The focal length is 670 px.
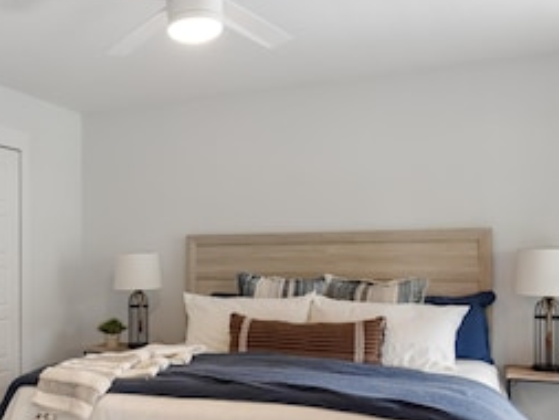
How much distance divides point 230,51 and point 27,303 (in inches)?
88.2

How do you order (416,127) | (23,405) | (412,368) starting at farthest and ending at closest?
(416,127)
(412,368)
(23,405)

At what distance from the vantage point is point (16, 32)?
334cm

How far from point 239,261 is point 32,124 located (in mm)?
1772

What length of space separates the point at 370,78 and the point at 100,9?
2.00 m

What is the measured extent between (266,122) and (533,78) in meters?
1.61

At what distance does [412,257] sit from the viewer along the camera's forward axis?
438cm

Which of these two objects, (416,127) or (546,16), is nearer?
(546,16)

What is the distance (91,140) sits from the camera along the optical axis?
5.19 m

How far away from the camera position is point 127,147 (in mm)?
5093

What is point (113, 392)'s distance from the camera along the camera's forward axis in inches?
107

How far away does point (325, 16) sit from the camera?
11.4ft

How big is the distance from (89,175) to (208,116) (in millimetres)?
1094

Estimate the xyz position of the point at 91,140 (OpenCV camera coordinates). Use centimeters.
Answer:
(-150, -55, 519)

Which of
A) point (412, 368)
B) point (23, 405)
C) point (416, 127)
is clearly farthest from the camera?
point (416, 127)

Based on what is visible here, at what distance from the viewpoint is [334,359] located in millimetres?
3455

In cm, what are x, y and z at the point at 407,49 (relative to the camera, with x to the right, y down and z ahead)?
(67, -88, 407)

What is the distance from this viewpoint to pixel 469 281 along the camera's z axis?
14.0 ft

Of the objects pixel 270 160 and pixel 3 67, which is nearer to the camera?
pixel 3 67

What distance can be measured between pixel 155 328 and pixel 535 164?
2.69 m

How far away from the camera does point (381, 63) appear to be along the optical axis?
429 centimetres

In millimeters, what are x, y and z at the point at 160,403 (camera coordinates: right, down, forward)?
(-486, 784, 2628)

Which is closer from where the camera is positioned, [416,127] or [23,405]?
[23,405]
